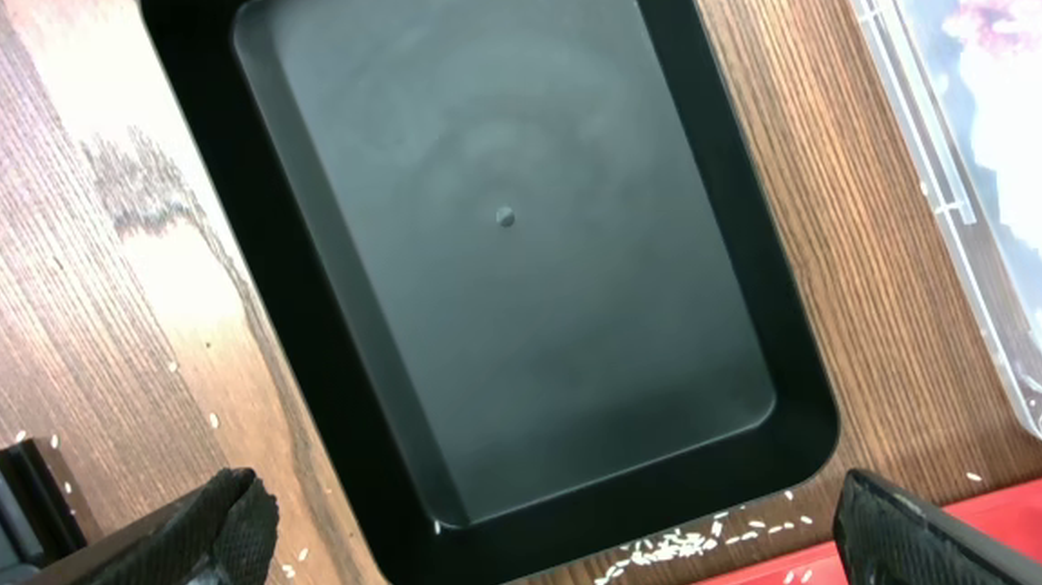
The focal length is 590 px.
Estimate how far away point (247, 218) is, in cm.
23.2
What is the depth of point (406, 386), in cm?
26.5
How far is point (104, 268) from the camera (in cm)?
26.9
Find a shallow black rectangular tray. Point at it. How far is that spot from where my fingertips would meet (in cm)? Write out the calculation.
Where the fingertips would meet: pixel (550, 500), depth ≈ 9.5 cm
Shallow black rectangular tray: pixel (464, 120), depth ≈ 25.2 cm
Forward = object depth - fingertip depth = 25.2 - 9.5 = 15.7 cm
Right of the fingertips ≈ -3.8 cm
Down from the fingertips ≈ -10.8 cm
Distance = √(forward² + right² + down²) = √(15.7² + (-3.8)² + (-10.8)²) = 19.4 cm
